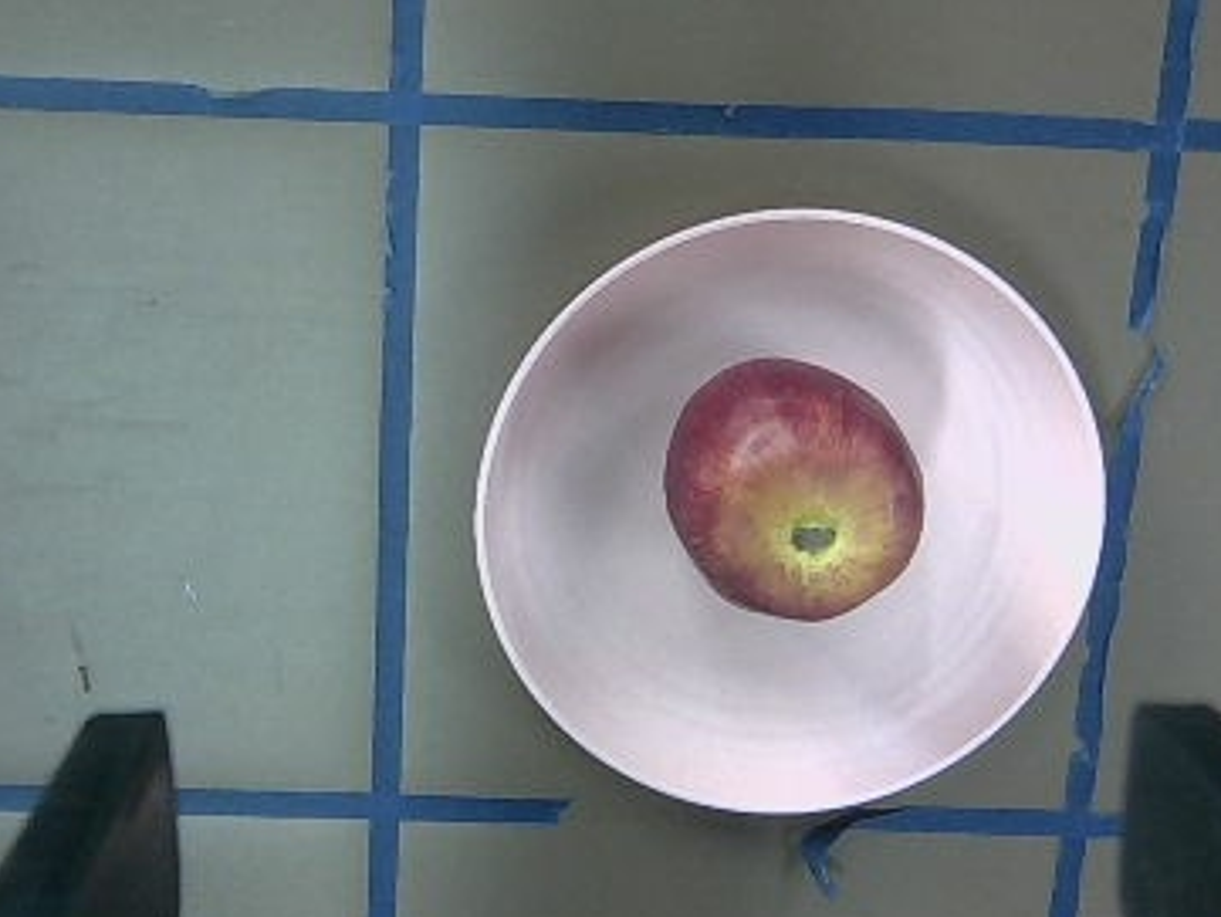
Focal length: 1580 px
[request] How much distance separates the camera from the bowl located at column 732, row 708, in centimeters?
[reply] 52.1 centimeters
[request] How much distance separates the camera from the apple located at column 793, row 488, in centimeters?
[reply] 43.6 centimeters
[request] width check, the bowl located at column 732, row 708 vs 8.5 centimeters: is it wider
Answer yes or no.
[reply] yes
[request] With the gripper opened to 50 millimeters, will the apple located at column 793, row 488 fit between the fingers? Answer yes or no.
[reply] no
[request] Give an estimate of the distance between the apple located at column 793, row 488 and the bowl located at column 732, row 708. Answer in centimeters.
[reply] 11.6 centimeters
